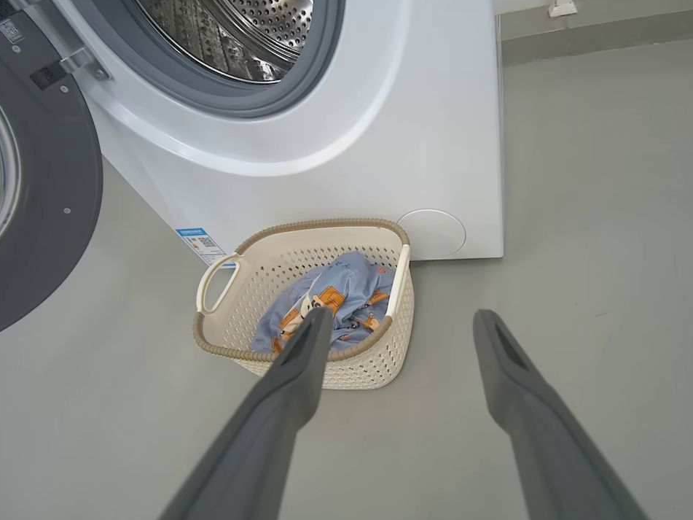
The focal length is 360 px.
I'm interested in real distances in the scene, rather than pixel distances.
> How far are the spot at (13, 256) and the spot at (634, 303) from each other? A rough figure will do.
78 cm
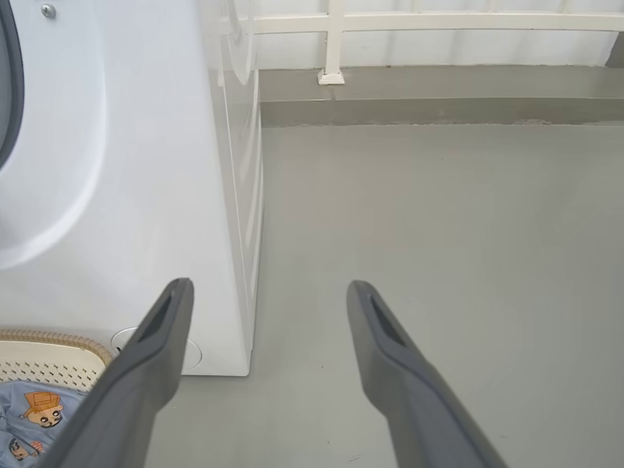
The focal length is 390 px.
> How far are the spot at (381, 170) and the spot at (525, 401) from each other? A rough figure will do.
51 cm
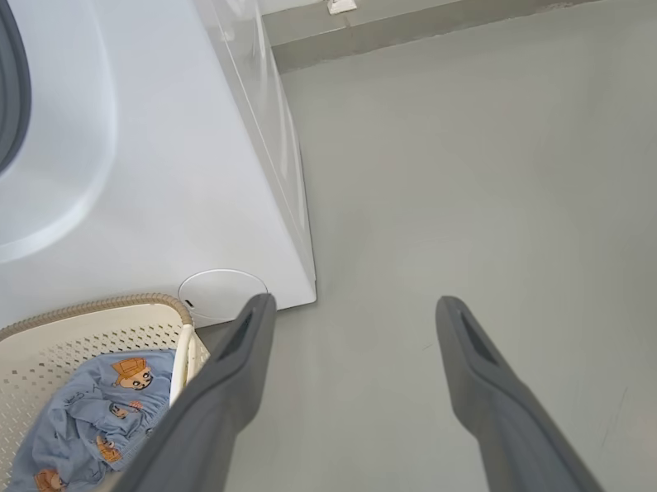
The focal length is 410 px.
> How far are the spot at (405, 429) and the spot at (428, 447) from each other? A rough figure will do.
3 cm
